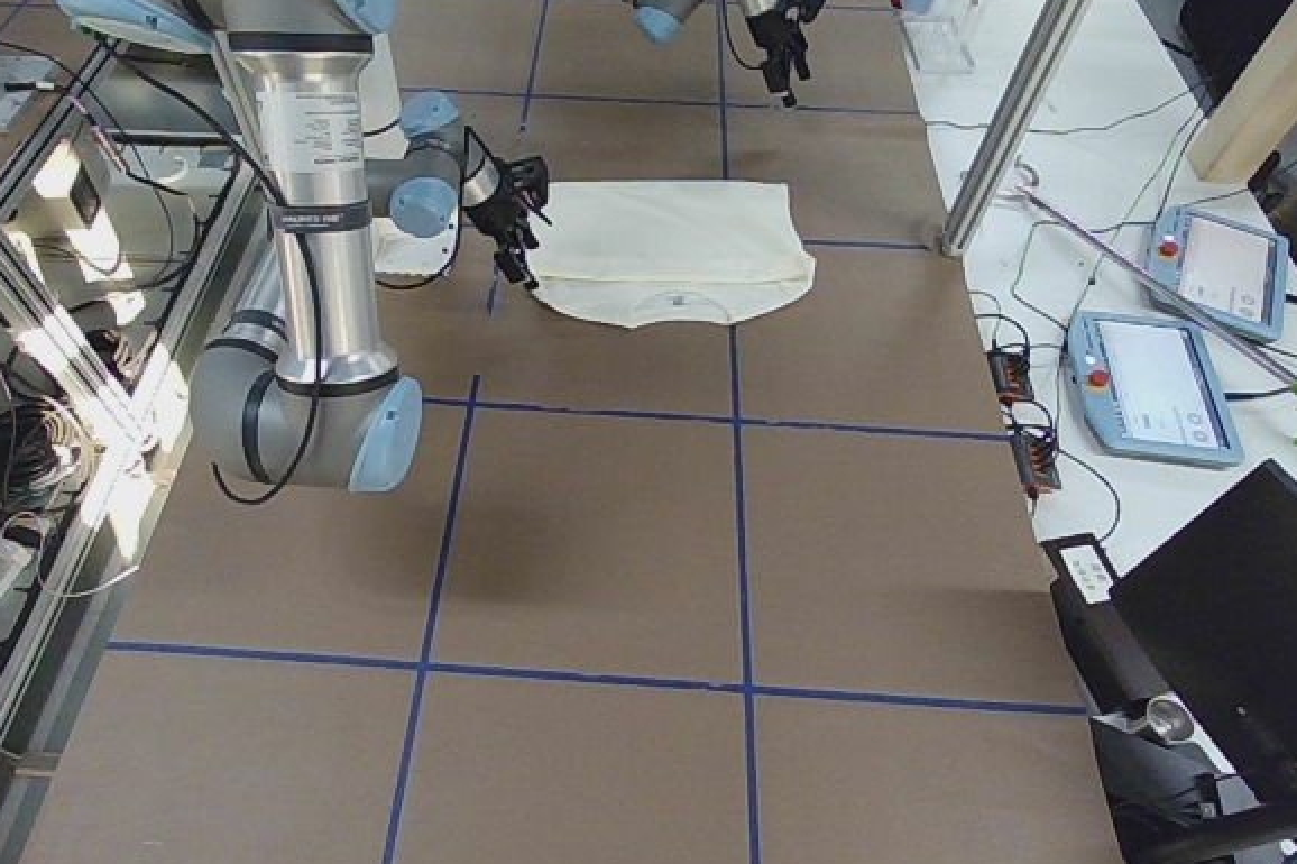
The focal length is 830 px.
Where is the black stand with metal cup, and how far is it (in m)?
(1201, 853), 0.945 m
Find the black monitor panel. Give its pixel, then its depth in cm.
(1217, 598), 86.5 cm
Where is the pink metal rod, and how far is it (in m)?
(1161, 281), 1.502 m
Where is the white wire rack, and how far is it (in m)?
(939, 37), 2.007 m
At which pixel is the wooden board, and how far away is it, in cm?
(1259, 113), 159.2 cm
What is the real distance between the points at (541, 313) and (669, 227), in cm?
29.6
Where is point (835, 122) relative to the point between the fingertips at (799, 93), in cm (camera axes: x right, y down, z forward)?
9.9, 1.6, 10.4
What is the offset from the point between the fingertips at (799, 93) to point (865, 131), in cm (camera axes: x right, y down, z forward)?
15.1, 4.0, 8.5
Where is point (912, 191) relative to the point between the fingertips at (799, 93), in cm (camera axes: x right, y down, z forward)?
20.5, 18.8, -1.2
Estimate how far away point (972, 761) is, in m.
0.955
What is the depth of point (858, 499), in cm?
116.1
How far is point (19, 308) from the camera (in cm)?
167.6
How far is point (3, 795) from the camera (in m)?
1.719
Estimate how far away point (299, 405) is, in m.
0.774
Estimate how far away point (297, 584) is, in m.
1.083
